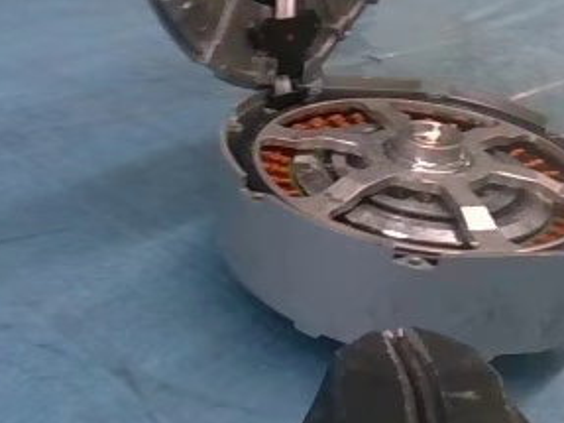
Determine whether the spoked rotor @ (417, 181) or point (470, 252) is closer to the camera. point (470, 252)
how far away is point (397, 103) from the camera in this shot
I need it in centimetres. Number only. 20.4
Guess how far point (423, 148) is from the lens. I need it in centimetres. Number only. 17.7
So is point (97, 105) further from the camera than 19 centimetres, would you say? yes
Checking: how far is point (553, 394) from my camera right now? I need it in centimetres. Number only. 15.7
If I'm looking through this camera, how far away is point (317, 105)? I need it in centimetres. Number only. 19.6
